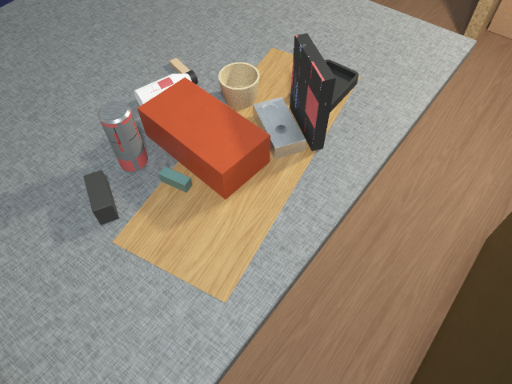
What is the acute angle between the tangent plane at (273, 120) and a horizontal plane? About 0°
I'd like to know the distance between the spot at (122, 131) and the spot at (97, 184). About 10.2 centimeters
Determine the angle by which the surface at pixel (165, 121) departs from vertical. About 90°
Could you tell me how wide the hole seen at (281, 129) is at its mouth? About 2.3 centimeters
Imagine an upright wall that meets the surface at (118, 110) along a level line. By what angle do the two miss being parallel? About 90°
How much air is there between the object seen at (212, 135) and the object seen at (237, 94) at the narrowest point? About 4.5 centimeters
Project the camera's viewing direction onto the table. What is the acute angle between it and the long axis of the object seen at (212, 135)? About 45°
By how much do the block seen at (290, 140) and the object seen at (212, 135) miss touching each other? About 1.1 centimeters
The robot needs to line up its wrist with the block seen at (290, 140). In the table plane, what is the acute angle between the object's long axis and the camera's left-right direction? About 71°
